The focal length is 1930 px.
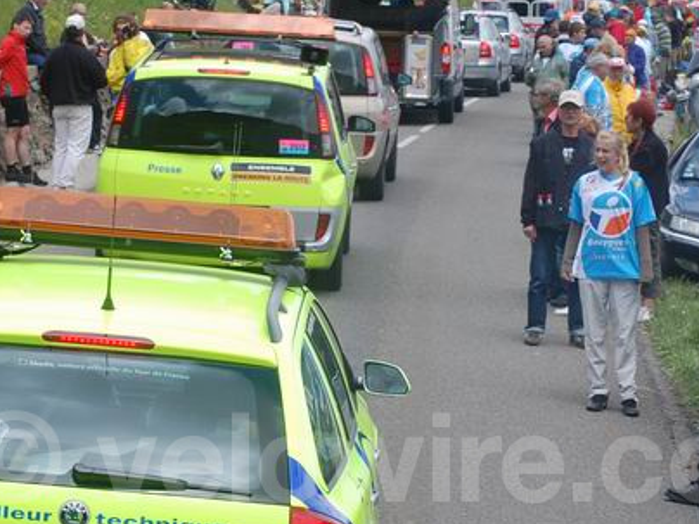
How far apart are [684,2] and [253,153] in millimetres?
32595

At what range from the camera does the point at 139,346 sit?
18.8ft

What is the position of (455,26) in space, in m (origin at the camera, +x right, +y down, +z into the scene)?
(1.77, -3.91, 32.17)

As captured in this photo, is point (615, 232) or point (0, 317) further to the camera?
point (615, 232)

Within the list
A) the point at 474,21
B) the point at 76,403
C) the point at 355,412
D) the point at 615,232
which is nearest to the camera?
the point at 76,403

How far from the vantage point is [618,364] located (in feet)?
40.3

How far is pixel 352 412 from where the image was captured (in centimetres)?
700

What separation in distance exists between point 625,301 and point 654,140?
264cm

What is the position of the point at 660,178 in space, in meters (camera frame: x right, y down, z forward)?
(2.34, -0.63, 14.52)

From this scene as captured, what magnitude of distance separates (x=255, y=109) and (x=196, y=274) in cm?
847

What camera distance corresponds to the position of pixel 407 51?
30656 millimetres

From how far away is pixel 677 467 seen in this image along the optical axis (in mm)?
11064

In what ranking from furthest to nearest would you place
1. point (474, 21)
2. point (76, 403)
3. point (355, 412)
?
1. point (474, 21)
2. point (355, 412)
3. point (76, 403)

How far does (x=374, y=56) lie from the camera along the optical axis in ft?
74.2

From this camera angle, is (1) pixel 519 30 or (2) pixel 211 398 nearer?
(2) pixel 211 398

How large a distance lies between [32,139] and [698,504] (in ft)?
45.3

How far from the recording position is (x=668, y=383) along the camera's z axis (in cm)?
1371

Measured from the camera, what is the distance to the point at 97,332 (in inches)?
228

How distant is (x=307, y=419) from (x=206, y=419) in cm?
30

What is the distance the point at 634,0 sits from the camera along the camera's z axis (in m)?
48.6

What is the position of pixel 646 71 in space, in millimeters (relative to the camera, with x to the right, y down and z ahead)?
(3963, -2543, 25748)

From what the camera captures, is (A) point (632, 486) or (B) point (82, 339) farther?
(A) point (632, 486)

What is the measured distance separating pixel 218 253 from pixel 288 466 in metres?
1.15
